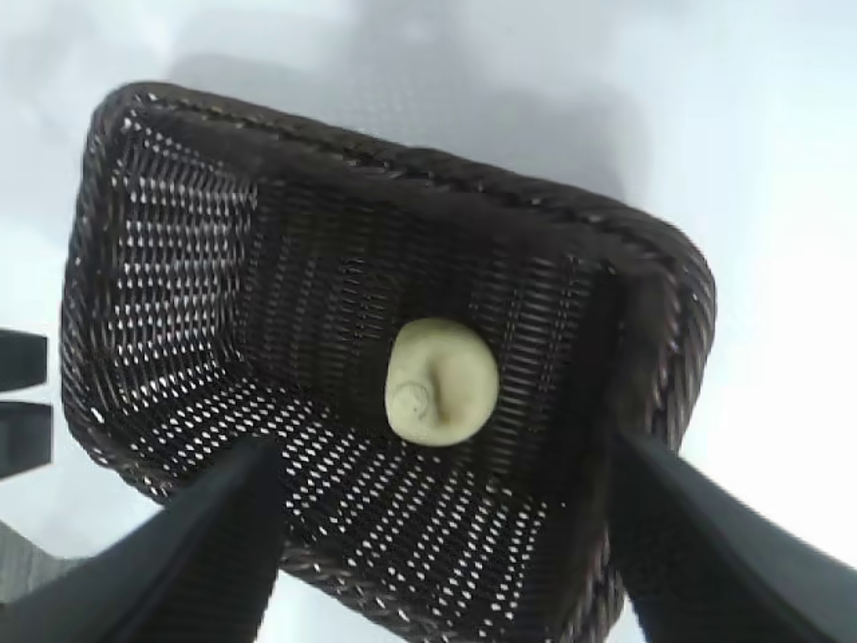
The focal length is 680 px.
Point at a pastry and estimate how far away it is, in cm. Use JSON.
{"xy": [441, 381], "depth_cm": 33.8}
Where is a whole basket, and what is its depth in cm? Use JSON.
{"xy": [176, 228], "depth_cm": 35.2}
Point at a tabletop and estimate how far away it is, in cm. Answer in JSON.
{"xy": [749, 162], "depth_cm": 28.9}
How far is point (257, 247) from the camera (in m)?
0.384
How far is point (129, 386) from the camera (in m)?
0.354
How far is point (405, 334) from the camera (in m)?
0.346
